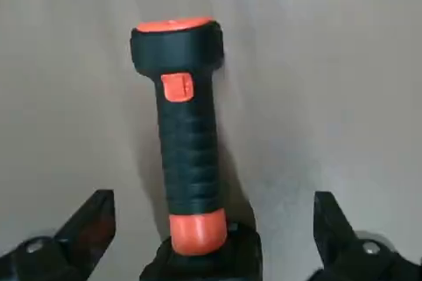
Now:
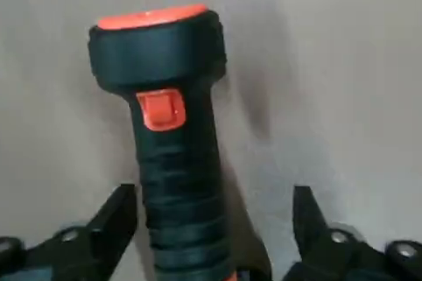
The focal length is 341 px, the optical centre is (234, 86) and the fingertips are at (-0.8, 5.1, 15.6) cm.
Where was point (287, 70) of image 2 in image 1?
[275, 64]
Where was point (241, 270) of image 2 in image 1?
[231, 222]
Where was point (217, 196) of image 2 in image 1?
[213, 153]
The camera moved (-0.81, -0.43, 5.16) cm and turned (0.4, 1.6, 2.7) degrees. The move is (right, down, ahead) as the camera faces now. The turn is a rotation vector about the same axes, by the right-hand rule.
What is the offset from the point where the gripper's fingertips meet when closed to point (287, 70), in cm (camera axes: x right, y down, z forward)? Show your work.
Same point in image 1: (275, 64)
Lens distortion: small
Corrected for the turn = (275, 64) rotated by (-0.4, -1.6, -2.7) degrees = (264, 65)
Shift in x = 264 - 287 = -23 px
Pixels from centre = 264 - 234 = 30 px
Depth = (focal length * move right - pixels from centre * move ahead) / shift = (341 * (-0.81) - 30 * 5.16) / (-23) = (-276.21 - 154.8) / (-23) = -431.01 / (-23) = 18.7 cm
Right of the camera = (x - centre x) * depth / focal length = (287 - 234) * 18.7 / 341 = 2.9 cm
Down from the camera = (y - centre y) * depth / focal length = (70 - 86) * 18.7 / 341 = -0.9 cm
From the fingertips = (right, down, depth) - fingertips = (2.9, -0.9, 18.7) - (-0.8, 5.1, 15.6) = (3.7, -6.0, 3.1) cm
Would closing now pinch that exact spot? no
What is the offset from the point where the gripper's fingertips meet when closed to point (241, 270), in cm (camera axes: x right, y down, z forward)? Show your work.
Same point in image 1: (231, 222)
Lens distortion: small
Corrected for the turn = (231, 222) rotated by (-0.4, -1.6, -2.7) degrees = (228, 225)
Shift in y = 225 - 270 = -45 px
Pixels from centre = 225 - 86 = 139 px
Depth = (focal length * move down - pixels from centre * move ahead) / shift = (341 * (-0.43) - 139 * 5.16) / (-45) = (-146.63 - 717.24) / (-45) = -863.87 / (-45) = 19.2 cm
Right of the camera = (x - centre x) * depth / focal length = (241 - 234) * 19.2 / 341 = 0.4 cm
Down from the camera = (y - centre y) * depth / focal length = (270 - 86) * 19.2 / 341 = 10.4 cm
From the fingertips = (right, down, depth) - fingertips = (0.4, 10.4, 19.2) - (-0.8, 5.1, 15.6) = (1.2, 5.3, 3.6) cm
Would closing now pinch that exact spot? no
